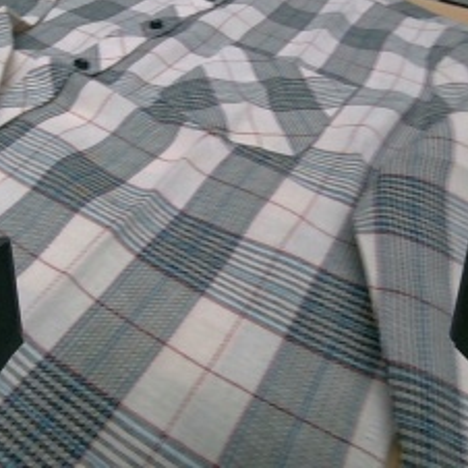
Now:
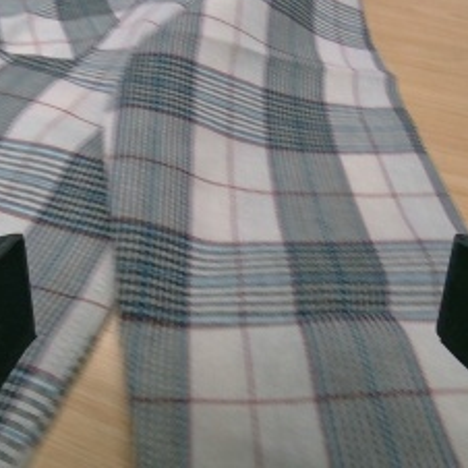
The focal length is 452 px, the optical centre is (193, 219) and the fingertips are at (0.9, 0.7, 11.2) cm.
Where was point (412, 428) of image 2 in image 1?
out of view
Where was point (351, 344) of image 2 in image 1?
out of view
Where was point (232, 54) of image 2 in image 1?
out of view
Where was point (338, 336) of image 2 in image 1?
out of view
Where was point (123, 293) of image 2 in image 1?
[406, 451]
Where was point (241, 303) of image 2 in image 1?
out of view
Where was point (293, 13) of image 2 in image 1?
out of view
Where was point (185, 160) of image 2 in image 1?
[449, 303]
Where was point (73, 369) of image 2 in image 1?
out of view
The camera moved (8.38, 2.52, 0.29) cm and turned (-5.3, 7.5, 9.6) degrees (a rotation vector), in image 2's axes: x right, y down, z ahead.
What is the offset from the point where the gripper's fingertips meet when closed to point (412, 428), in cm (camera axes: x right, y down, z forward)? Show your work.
Match in image 1: out of view, so can't triangulate
Estimated depth ≈ 13.4 cm
Right of the camera = (x - centre x) × depth / focal length = (412 - 193) × 13.4 / 452 = 6.5 cm
Down from the camera = (y - centre y) × depth / focal length = (428 - 219) × 13.4 / 452 = 6.2 cm
From the fingertips = (right, down, depth) - fingertips = (6.5, 6.2, 13.4) - (0.9, 0.7, 11.2) = (5.6, 5.5, 2.2) cm
Is that point where the fingertips would close? no
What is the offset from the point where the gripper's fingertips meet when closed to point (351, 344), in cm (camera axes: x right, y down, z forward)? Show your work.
Match in image 1: out of view, so can't triangulate
Estimated depth ≈ 15.2 cm
Right of the camera = (x - centre x) × depth / focal length = (351 - 193) × 15.2 / 452 = 5.3 cm
Down from the camera = (y - centre y) × depth / focal length = (344 - 219) × 15.2 / 452 = 4.2 cm
From the fingertips = (right, down, depth) - fingertips = (5.3, 4.2, 15.2) - (0.9, 0.7, 11.2) = (4.4, 3.5, 4.0) cm
Is that point where the fingertips would close? no
